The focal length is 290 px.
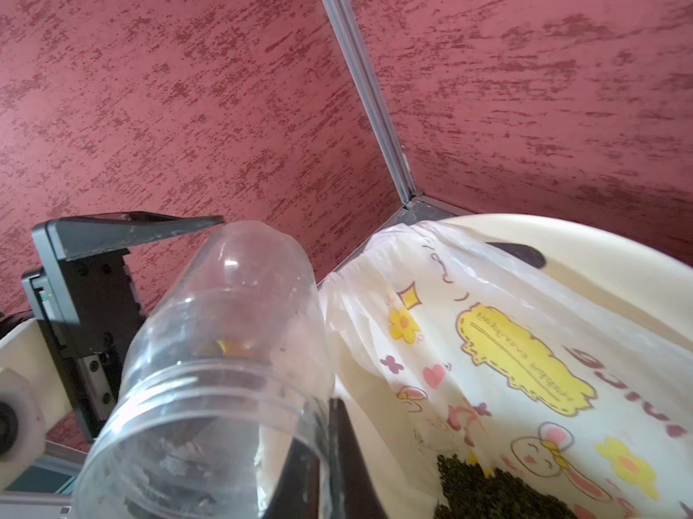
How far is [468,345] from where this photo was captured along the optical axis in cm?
28.0

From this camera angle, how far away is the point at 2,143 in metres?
0.39

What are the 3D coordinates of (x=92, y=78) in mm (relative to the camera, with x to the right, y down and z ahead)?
(-396, -262, 412)

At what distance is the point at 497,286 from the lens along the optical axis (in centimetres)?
22.4

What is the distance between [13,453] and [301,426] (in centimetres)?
11.6

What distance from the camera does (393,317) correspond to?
0.27 metres

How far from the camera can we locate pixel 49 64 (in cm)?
38.2

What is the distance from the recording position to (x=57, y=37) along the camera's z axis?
377 millimetres

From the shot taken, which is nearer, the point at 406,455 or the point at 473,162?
the point at 406,455

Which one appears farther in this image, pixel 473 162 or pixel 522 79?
pixel 473 162

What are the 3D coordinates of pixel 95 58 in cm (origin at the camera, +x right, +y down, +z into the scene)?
(-38.4, -28.8, 40.6)

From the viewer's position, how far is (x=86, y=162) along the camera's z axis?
1.461 ft

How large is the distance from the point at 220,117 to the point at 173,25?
14.1 cm

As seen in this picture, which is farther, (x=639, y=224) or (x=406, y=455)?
(x=639, y=224)

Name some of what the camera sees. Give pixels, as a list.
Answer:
- jar (223, 360)

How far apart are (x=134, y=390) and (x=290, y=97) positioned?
0.61m

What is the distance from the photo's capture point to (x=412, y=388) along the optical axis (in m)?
0.29

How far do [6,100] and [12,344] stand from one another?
19.22 inches
